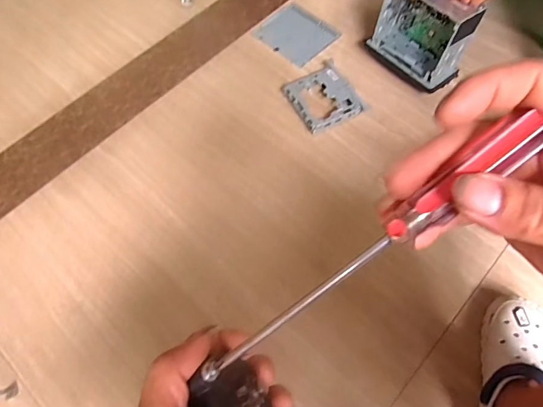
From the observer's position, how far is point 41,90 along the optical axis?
98.3cm

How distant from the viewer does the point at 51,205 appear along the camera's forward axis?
0.853 meters

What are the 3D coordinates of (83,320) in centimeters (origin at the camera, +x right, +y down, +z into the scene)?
(-34.0, 21.4, 74.3)

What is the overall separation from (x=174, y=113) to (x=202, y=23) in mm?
285

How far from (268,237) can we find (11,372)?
1.643 feet

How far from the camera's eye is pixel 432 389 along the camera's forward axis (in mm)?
650

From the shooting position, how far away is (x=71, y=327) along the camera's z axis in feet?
2.426

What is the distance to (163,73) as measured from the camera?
99.2 cm

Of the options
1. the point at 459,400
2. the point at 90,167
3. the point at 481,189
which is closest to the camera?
the point at 481,189

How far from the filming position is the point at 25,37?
104.2 cm

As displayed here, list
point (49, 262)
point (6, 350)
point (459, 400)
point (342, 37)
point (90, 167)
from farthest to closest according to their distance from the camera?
point (342, 37), point (90, 167), point (49, 262), point (6, 350), point (459, 400)

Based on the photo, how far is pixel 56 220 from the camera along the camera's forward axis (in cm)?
83.4

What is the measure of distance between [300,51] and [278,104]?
7.05 inches

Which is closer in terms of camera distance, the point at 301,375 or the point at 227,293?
the point at 301,375

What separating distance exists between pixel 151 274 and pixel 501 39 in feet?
3.087

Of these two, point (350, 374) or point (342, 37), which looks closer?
point (350, 374)

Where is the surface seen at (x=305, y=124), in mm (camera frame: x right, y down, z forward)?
(76, -173, 870)

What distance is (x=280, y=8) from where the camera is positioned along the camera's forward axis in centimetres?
105.3

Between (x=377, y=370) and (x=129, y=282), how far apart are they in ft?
1.557

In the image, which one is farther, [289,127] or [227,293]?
[289,127]

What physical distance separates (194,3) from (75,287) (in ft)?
2.518

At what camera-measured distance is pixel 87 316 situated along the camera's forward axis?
2.445ft

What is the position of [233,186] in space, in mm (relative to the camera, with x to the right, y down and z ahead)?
(-78, -36, 837)
